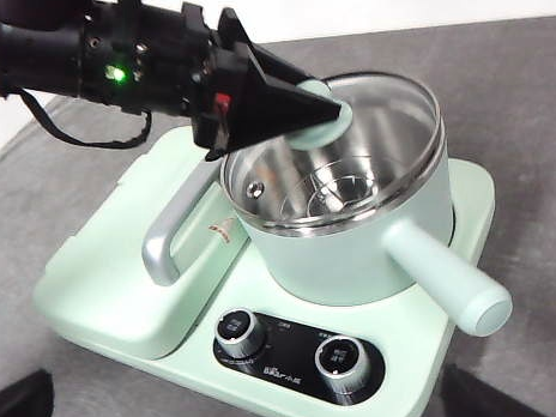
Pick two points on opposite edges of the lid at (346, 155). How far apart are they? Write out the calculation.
Physical size: about 15.1 cm
Endpoints: (255, 225), (430, 92)
Apparent size = sqrt((430 - 255)^2 + (225 - 92)^2) = 220 px
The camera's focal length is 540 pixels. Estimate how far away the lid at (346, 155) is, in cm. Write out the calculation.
Depth = focal length * physical size / apparent size = 540 * 15.1 / 220 = 37.1 cm
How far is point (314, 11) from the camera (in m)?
0.79
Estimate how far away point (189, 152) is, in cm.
55.4
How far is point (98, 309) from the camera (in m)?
0.45
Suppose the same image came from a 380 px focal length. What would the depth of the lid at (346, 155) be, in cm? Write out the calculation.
Depth = focal length * physical size / apparent size = 380 * 15.1 / 220 = 26.1 cm
